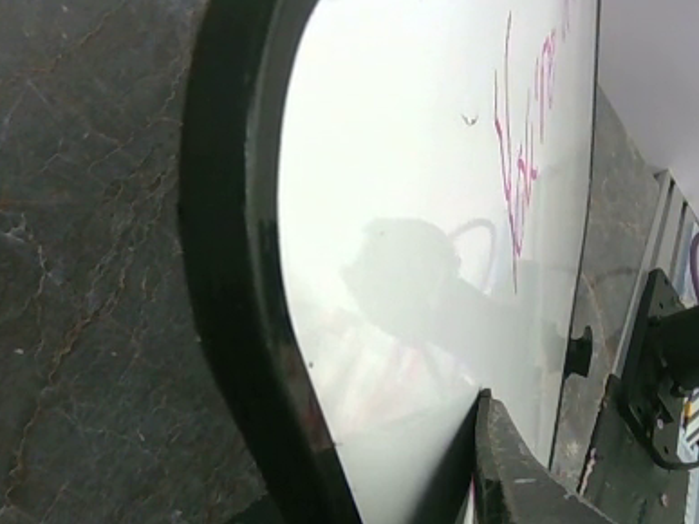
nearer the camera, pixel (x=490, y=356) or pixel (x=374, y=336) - pixel (x=374, y=336)
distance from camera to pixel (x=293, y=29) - 2.8 in
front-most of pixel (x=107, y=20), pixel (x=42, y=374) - pixel (x=42, y=374)
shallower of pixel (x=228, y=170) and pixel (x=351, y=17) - pixel (x=228, y=170)
